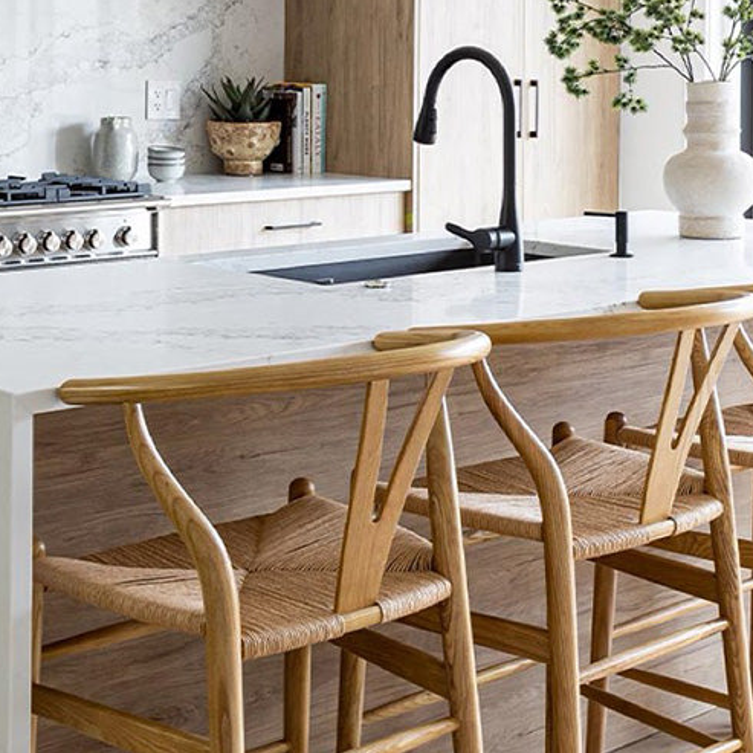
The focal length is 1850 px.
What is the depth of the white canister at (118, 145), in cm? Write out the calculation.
Opposite edges: (115, 115), (115, 182)
Physical size ≈ 18.6 cm
Apparent size = 182 − 115 = 67 px
Depth = focal length × physical size ÷ apparent size = 1850 × 18.6 ÷ 67 = 513.6 cm
